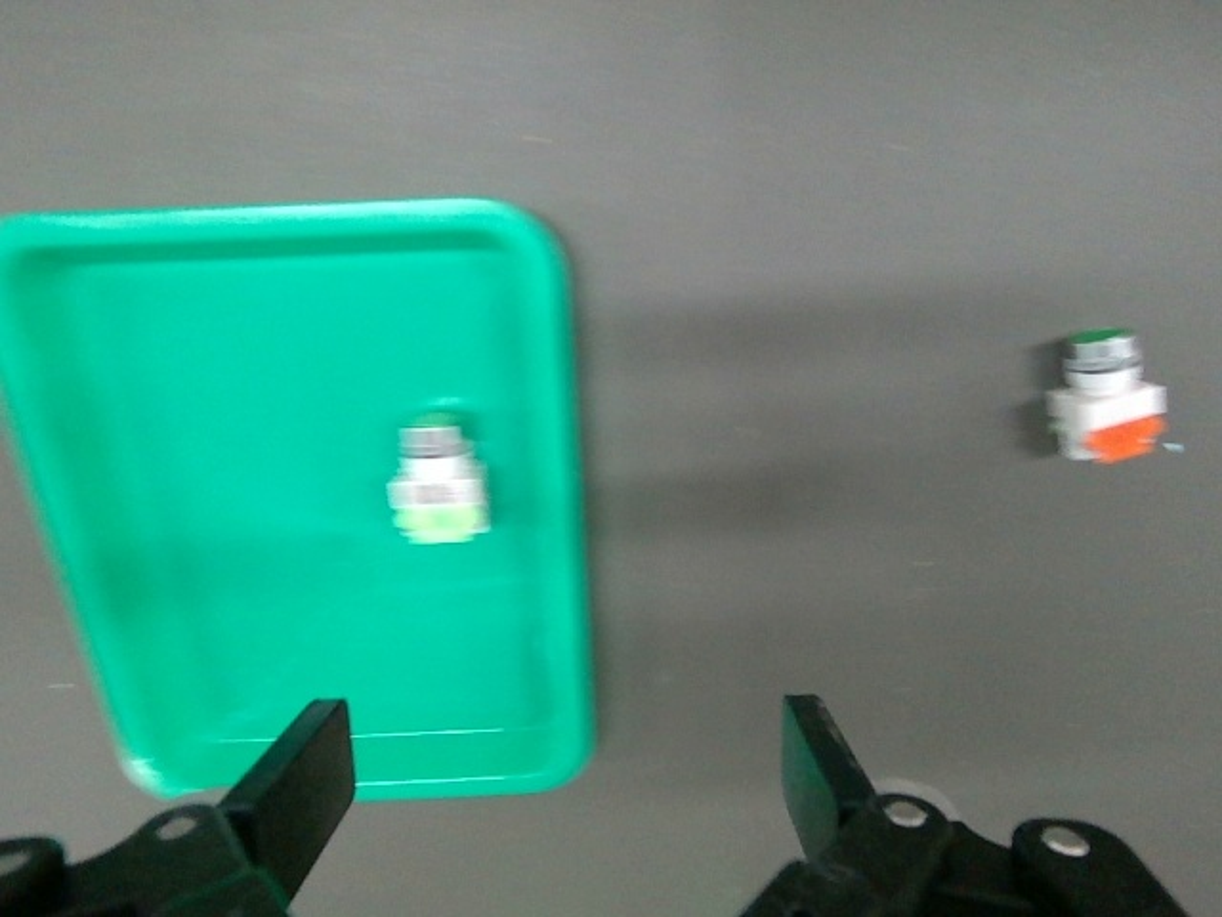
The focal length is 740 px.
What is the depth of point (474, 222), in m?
0.326
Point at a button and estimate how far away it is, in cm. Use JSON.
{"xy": [440, 482], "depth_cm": 36.5}
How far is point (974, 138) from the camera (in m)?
0.342
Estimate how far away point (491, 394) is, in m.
0.377
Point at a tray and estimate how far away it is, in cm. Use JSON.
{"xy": [193, 423], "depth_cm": 37.9}
